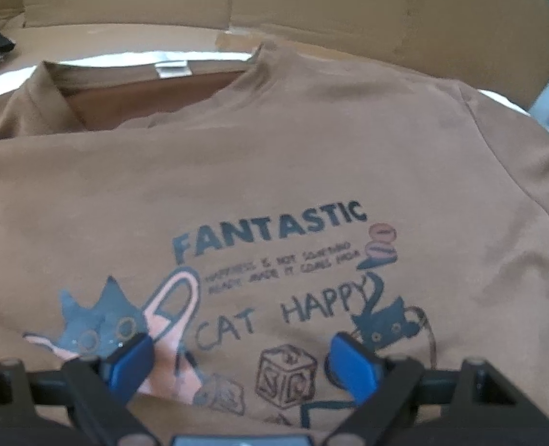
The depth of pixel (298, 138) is 24.1 cm.
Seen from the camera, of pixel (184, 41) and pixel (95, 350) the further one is pixel (184, 41).
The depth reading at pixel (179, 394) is 13.8 cm.
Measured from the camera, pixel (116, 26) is 35.3 cm away.
